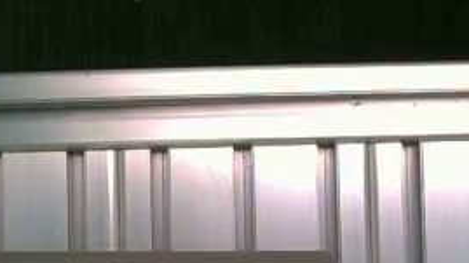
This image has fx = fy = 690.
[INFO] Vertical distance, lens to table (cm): 32.6
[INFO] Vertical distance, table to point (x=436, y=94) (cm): 0.0
